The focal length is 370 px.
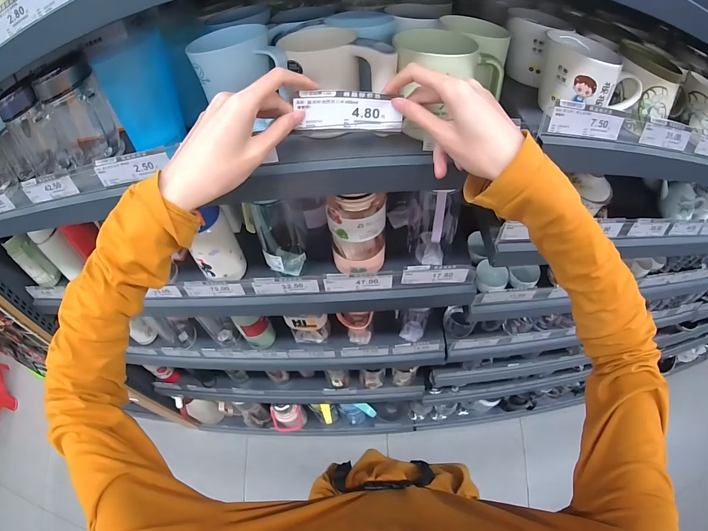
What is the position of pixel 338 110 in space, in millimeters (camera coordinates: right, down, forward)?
(-13, -140, 310)

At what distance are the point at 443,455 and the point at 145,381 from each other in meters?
1.27

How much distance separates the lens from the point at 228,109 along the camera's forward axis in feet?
0.80

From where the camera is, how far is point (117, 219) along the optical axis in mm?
242

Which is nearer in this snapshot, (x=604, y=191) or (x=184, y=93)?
(x=184, y=93)

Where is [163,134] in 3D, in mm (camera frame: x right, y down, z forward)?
(-201, -140, 336)

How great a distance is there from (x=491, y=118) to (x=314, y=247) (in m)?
0.39

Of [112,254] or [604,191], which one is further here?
[604,191]

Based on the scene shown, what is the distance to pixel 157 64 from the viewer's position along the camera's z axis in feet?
0.97

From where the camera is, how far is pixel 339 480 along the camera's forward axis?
519 mm

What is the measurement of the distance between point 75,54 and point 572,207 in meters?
0.55

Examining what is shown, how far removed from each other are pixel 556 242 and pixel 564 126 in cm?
13.6

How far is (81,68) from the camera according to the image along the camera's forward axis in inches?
11.27

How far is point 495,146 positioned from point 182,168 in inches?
9.24

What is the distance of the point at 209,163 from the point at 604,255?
32.6cm

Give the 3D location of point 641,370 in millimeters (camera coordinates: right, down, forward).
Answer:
(271, 98, 254)

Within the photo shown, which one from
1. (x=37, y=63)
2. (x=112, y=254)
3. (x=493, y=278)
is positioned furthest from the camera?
(x=493, y=278)

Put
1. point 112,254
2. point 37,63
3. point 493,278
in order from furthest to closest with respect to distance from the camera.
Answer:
point 493,278, point 37,63, point 112,254

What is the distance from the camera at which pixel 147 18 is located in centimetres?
34.6

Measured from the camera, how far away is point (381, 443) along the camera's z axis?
1.40 metres

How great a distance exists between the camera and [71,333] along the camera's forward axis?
8.91 inches

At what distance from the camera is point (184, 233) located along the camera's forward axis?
253 millimetres
